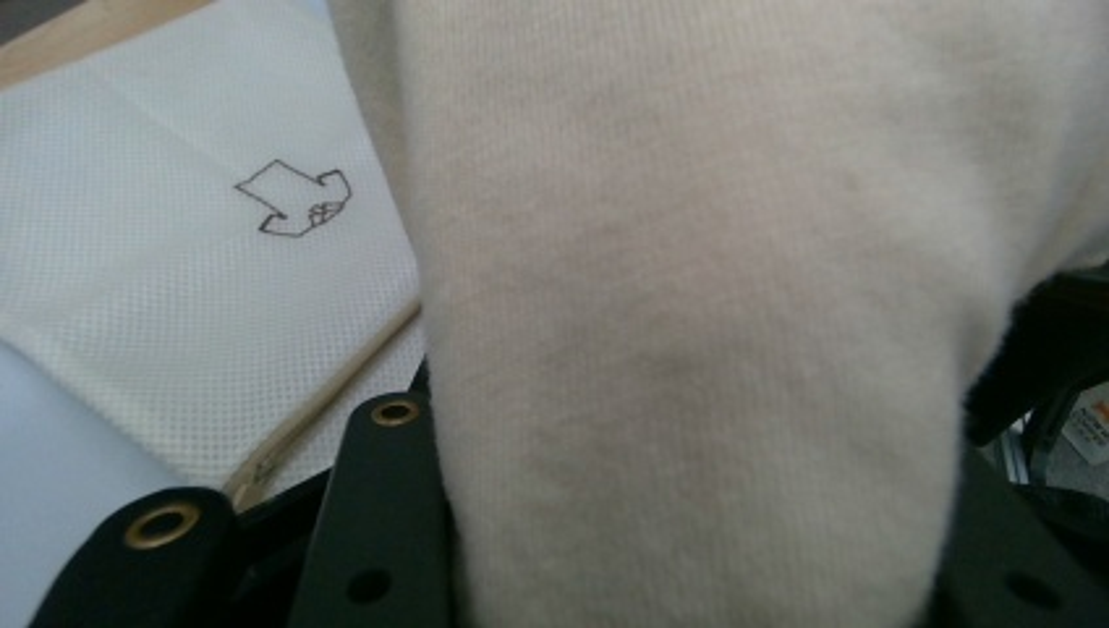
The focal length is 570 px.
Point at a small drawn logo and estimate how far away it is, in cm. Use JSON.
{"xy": [296, 200], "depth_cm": 33.7}
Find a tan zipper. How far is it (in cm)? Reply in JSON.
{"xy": [325, 393], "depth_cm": 26.6}
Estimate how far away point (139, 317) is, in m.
0.28
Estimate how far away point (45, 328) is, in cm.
26.6
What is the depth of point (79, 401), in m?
0.26
